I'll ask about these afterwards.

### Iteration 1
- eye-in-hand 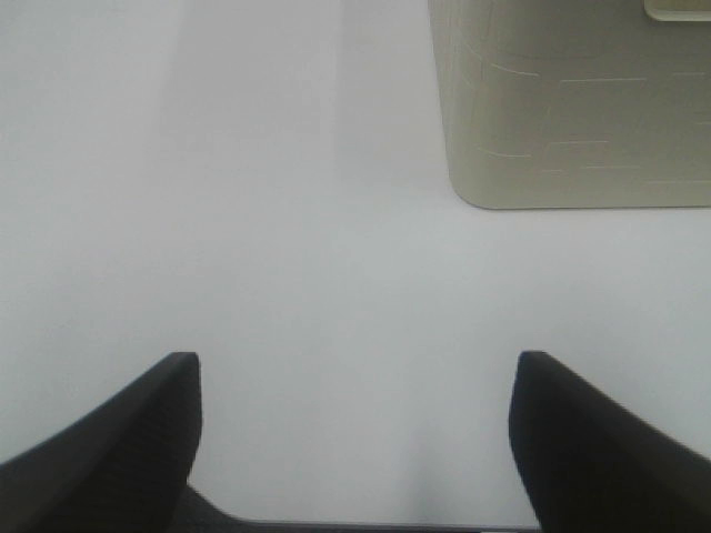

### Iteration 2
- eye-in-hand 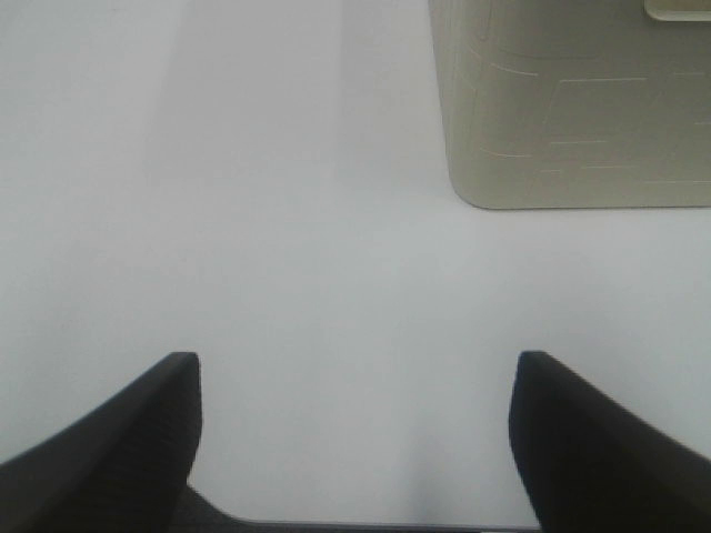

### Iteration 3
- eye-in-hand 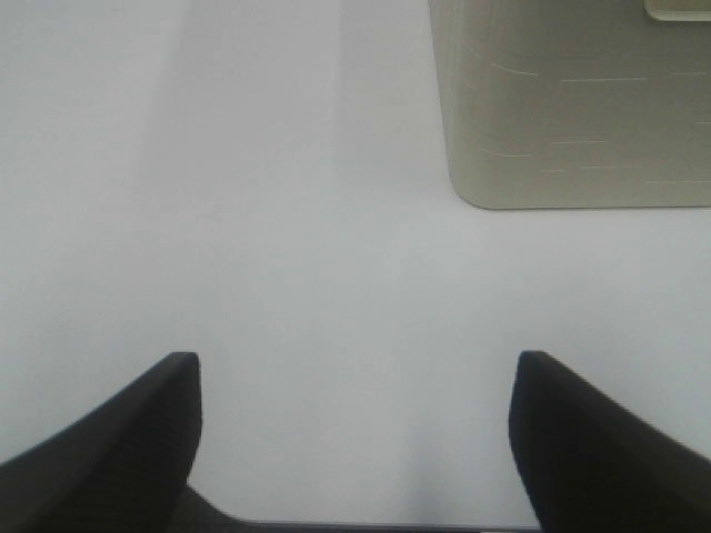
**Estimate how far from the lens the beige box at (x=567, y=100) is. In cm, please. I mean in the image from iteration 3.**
31.2 centimeters, roughly.

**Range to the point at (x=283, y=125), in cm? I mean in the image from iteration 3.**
Somewhere near 45.6 centimeters.

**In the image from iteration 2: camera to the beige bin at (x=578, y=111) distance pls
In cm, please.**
About 31.9 centimeters from the camera.

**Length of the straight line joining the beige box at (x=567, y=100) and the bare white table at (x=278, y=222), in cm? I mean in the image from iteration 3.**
They're about 20.6 centimeters apart.

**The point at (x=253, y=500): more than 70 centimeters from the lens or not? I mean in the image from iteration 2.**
No

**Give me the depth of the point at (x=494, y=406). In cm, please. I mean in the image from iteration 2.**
It's about 32.9 centimeters away.

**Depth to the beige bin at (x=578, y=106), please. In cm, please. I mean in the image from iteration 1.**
31.7 centimeters from the camera.

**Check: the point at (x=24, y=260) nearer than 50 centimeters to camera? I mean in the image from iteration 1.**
Yes

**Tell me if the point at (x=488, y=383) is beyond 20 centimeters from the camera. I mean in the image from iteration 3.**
Yes

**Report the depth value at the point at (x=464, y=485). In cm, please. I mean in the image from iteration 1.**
The camera is 30.6 centimeters from the point at (x=464, y=485).

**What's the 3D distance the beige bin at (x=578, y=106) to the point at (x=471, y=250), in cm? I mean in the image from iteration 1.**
My estimate is 11.7 centimeters.

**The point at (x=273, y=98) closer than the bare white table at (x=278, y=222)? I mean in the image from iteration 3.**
No

